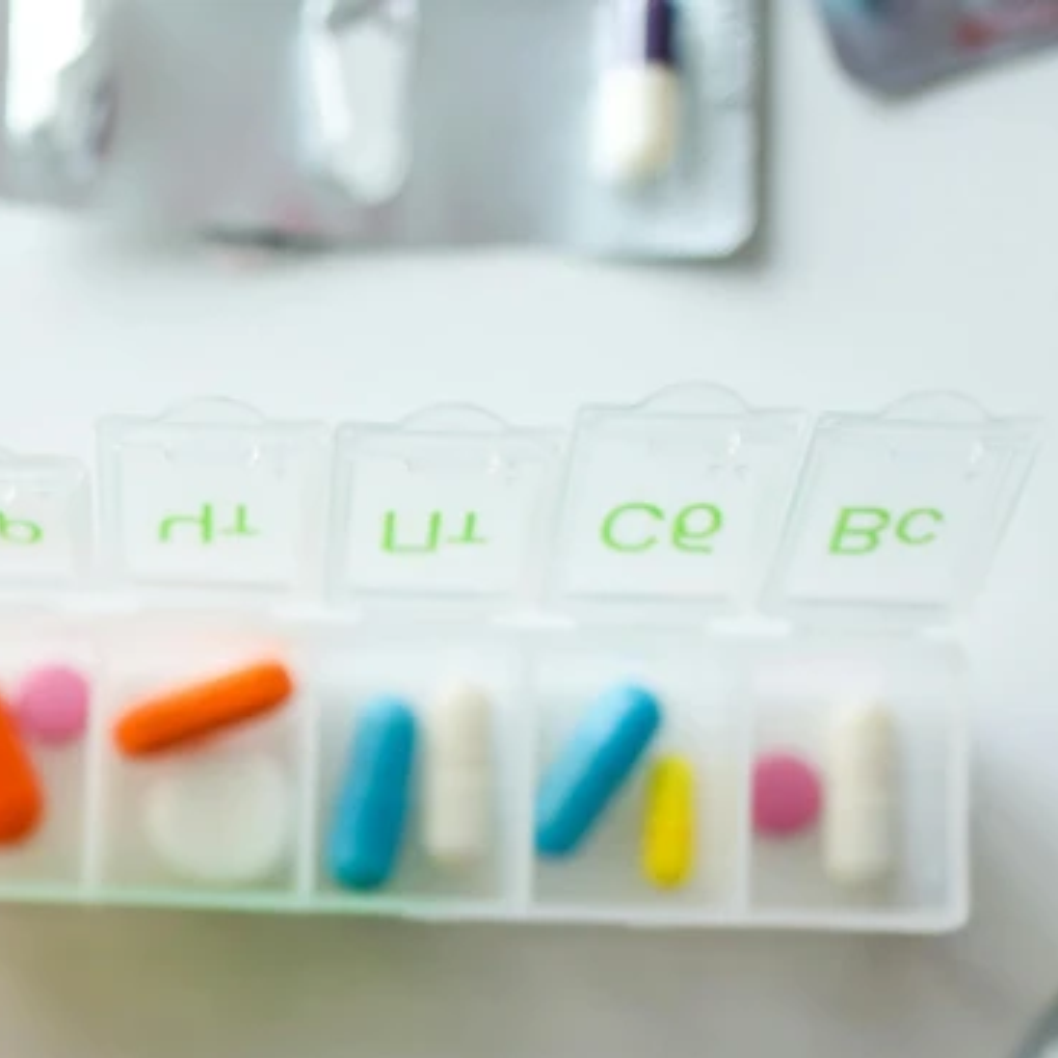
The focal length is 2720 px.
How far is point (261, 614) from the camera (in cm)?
27.5
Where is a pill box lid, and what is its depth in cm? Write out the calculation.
Position in the image: (900, 513)
Endpoints: (773, 617), (1033, 420)
Span in pixels = √((1033 − 773)² + (617 − 420)²) = 326 px
True span ≈ 3.2 cm
Distance from the camera = focal length × true span ÷ span in pixels = 2720 × 3.2 ÷ 326 = 26.7 cm
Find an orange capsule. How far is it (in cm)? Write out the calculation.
Position in the image: (203, 709)
Endpoints: (117, 738), (290, 677)
Span in pixels = √((290 − 117)² + (738 − 677)²) = 183 px
True span ≈ 1.8 cm
Distance from the camera = focal length × true span ÷ span in pixels = 2720 × 1.8 ÷ 183 = 26.8 cm
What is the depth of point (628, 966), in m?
0.273
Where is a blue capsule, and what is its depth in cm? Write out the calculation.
Position in the image: (374, 796)
Endpoints: (357, 888), (394, 698)
Span in pixels = √((394 − 357)² + (888 − 698)²) = 194 px
True span ≈ 1.9 cm
Distance from the camera = focal length × true span ÷ span in pixels = 2720 × 1.9 ÷ 194 = 26.6 cm
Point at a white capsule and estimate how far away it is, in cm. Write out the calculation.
Position in the image: (859, 796)
Endpoints: (857, 883), (862, 703)
Span in pixels = √((862 − 857)² + (883 − 703)²) = 180 px
True span ≈ 1.8 cm
Distance from the camera = focal length × true span ÷ span in pixels = 2720 × 1.8 ÷ 180 = 27.2 cm
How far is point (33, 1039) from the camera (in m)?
0.272
